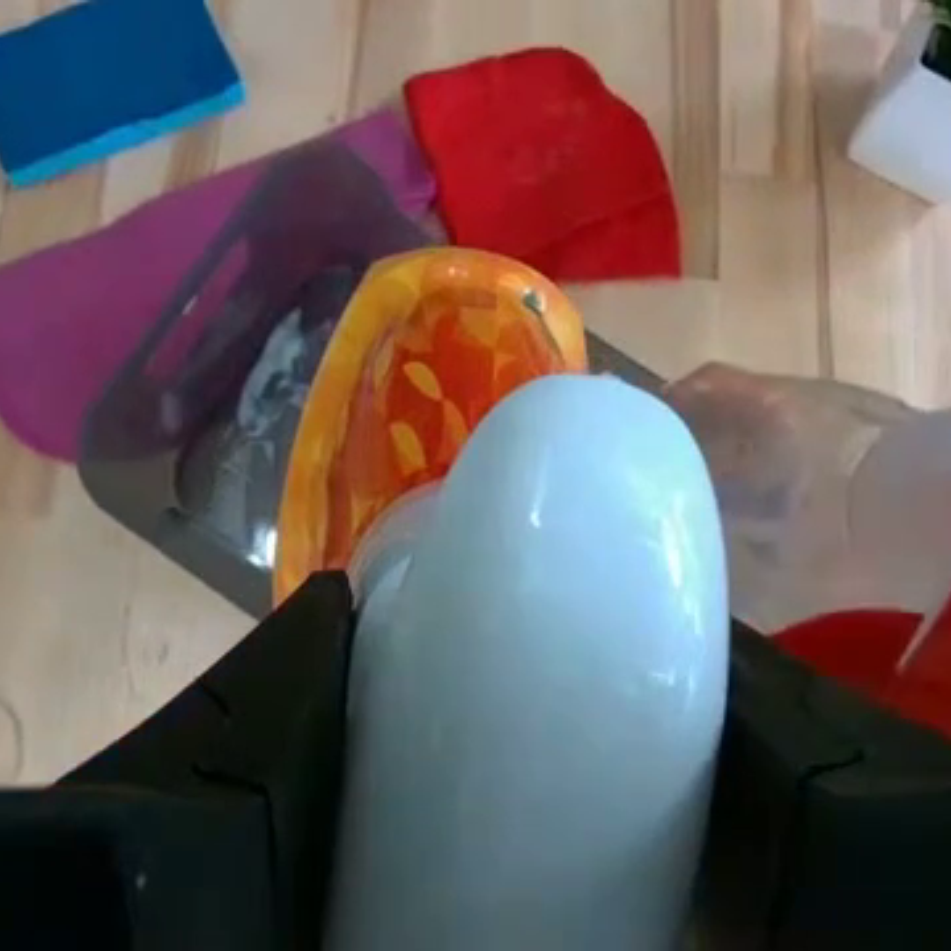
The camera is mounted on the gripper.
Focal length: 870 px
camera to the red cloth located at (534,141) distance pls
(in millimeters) Estimated at 369 millimeters.
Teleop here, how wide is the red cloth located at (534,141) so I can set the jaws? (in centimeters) About 10.1 centimeters across.
